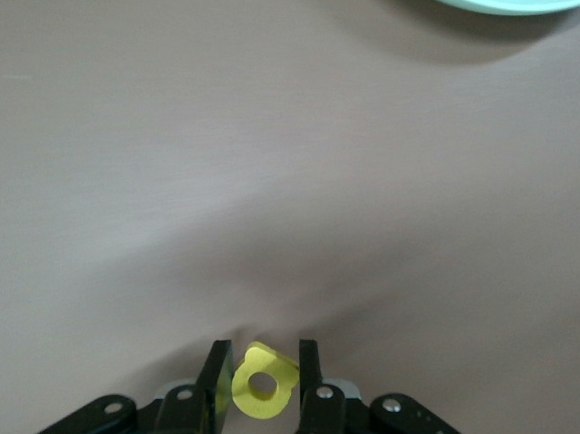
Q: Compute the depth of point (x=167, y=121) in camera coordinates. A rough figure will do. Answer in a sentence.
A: I'd estimate 18 cm.
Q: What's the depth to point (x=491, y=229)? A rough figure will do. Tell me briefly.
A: Around 20 cm.
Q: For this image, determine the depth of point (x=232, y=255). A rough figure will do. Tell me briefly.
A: Roughly 18 cm.
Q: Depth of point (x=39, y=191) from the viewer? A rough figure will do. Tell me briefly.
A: Depth: 17 cm.
